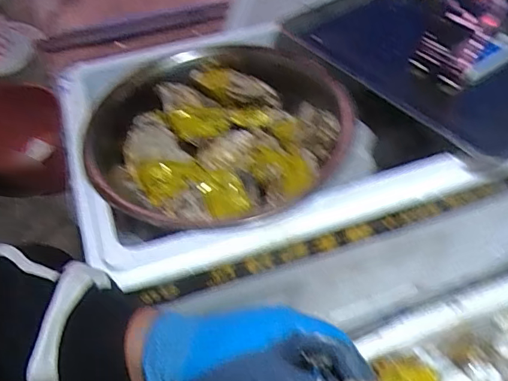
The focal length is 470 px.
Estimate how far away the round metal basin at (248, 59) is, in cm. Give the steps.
Endpoints: (82, 149), (355, 123)
Physical span ~ 34.2 cm
Span in the image = sqrt((355 - 82)**2 + (149 - 123)**2) = 274 px
Depth = focal length * physical span / span in the image = 470 * 34.2 / 274 = 58.7 cm
